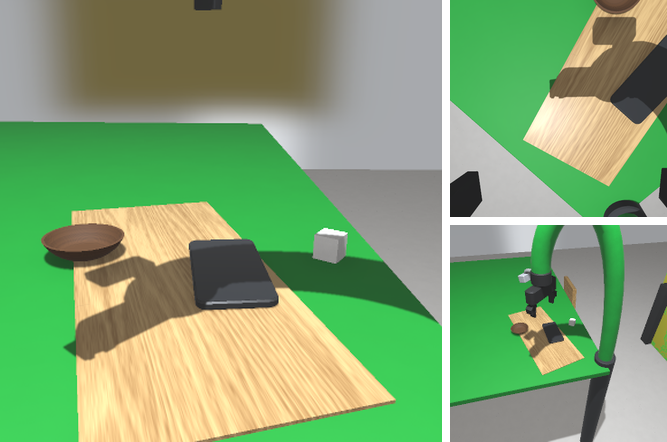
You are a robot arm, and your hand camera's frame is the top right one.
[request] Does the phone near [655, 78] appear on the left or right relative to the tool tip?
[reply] right
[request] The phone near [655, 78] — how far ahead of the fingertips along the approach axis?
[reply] 23.5 cm
